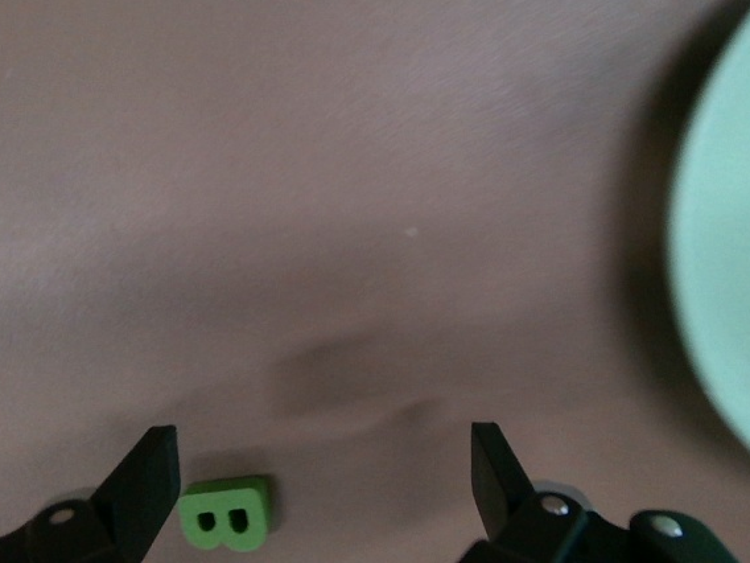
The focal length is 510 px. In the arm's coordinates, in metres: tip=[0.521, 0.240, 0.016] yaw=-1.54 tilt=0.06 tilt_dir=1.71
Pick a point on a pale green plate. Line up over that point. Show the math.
Pale green plate: pixel (722, 213)
Going straight down, the gripper lands at: (330, 405)
Error right in the image ≈ 0.130 m
Error up in the image ≈ 0.068 m
Image right, in the arm's axes = (cos(yaw), sin(yaw)) = (cos(-1.54), sin(-1.54)) = (0.031, -1.000)
Image up, in the arm's axes = (-sin(yaw), cos(yaw)) = (1.000, 0.031)
Move = error right × image right + error up × image up = 0.130 × (0.031, -1.000) + 0.068 × (1.000, 0.031) = (0.072, -0.128) m
Goal = tip + move = (0.521, 0.240) + (0.072, -0.128) = (0.593, 0.112) m
Length of the move = √(0.072² + (-0.128)²) = 0.147 m
Already lined up (within 0.02 m)? 0.147 ≥ 0.02, so no
